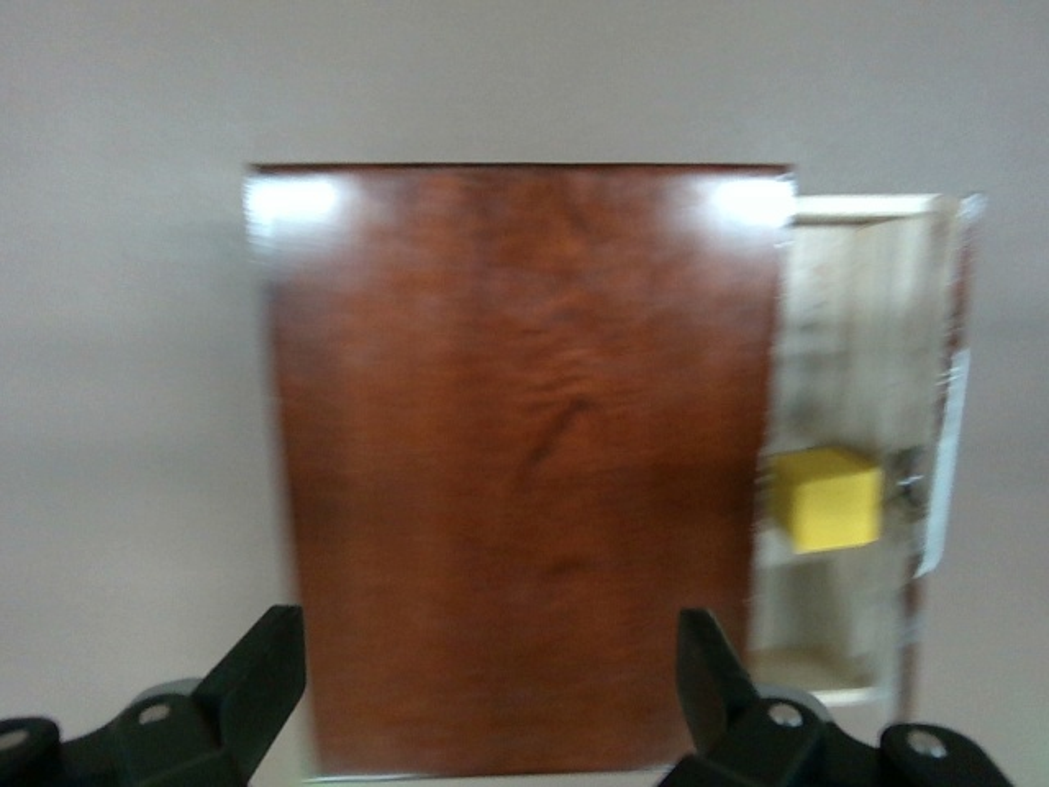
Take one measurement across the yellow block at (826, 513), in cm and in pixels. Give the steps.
True size ≈ 6.7 cm
Edges: (826, 448), (826, 550)
Apparent size = 550 − 448 = 102 px
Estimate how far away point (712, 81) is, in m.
0.49
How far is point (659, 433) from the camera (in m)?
0.33
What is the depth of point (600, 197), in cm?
30.5
